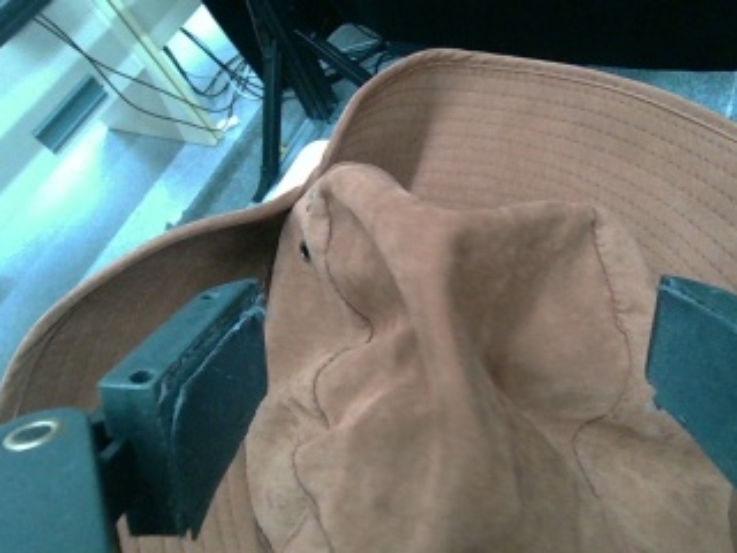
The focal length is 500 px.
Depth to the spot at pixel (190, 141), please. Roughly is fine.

6 feet

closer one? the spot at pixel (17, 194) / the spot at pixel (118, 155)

the spot at pixel (17, 194)

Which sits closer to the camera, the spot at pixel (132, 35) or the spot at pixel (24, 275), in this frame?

the spot at pixel (132, 35)

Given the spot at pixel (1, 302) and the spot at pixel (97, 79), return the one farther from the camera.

the spot at pixel (1, 302)

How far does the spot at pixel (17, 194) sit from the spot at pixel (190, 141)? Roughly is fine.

2 feet

